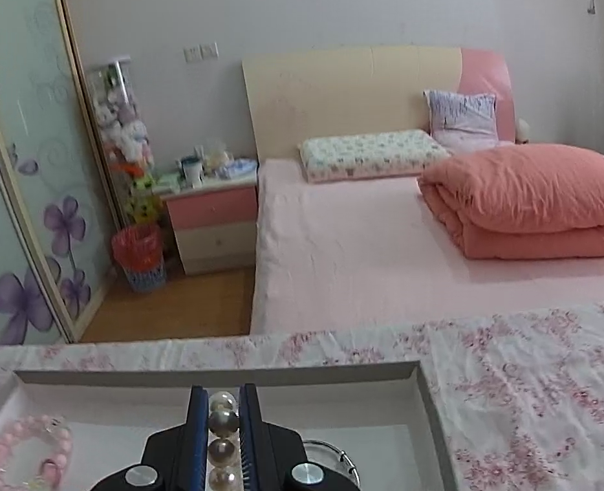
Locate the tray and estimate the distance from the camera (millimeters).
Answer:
(211, 375), 263 millimeters

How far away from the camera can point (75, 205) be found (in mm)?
1729

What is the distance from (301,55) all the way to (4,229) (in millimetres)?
1599

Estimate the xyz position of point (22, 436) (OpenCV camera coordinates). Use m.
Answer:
(-0.216, 0.147, 0.230)

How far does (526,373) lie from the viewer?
0.27 m

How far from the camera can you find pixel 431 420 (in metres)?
0.22

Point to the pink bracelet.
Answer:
(27,454)

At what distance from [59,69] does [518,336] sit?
2.19 m

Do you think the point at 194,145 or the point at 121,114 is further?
the point at 194,145

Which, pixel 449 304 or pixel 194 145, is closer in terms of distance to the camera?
pixel 449 304

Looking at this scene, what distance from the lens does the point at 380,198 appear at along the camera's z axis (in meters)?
1.49

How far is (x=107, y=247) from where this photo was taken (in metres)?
2.04

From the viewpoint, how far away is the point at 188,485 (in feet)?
0.21

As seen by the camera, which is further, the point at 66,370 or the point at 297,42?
the point at 297,42

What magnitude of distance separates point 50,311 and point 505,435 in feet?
5.61

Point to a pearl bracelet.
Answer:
[225,484]

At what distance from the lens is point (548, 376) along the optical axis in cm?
26.7

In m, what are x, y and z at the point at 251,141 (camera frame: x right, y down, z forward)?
(-0.259, -0.569, 2.115)

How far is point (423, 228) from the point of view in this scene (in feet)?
4.09

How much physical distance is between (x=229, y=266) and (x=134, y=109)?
0.96 m
